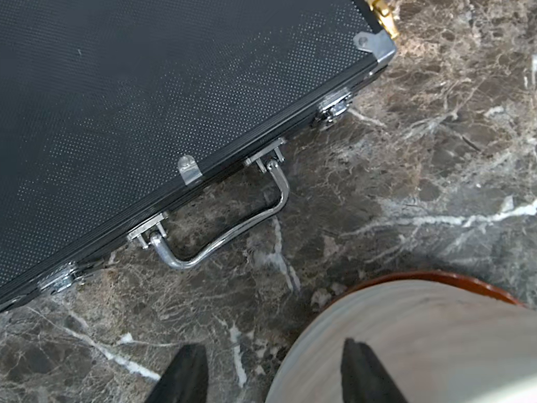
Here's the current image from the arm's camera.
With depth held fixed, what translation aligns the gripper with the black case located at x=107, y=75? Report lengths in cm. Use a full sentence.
In the wrist camera view, aligning the jaws with the black case takes a move of 10.5 cm to the left and 3.4 cm up.
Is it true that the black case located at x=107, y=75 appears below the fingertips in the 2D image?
No.
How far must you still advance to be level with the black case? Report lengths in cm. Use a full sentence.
In the gripper's forward direction, the gap from the tips to the black case measures 15.8 cm.
